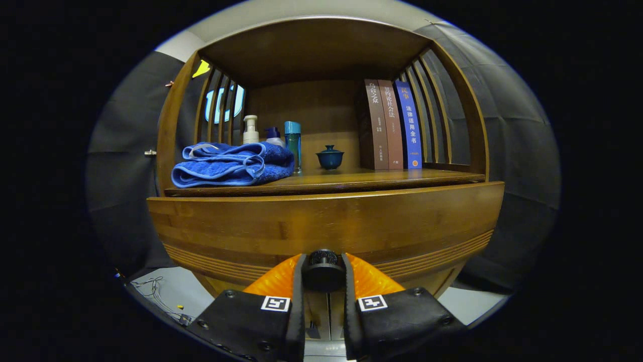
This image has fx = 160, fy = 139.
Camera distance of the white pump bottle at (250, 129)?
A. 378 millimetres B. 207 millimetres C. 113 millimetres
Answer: A.
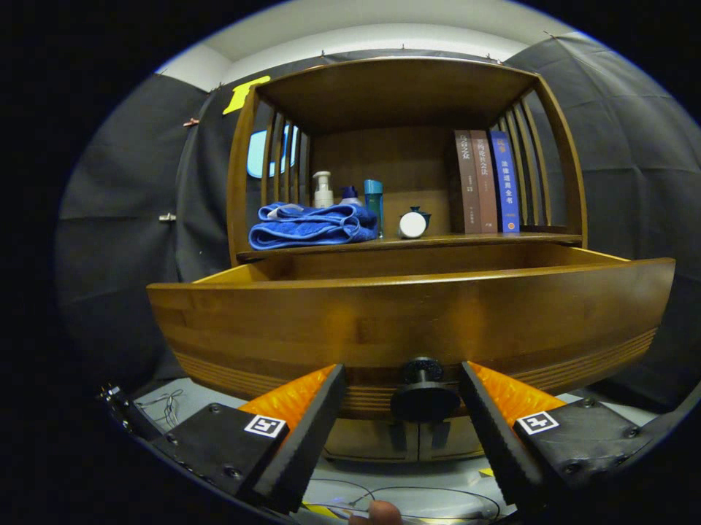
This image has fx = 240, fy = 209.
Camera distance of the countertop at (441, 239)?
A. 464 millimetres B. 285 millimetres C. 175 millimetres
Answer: B.
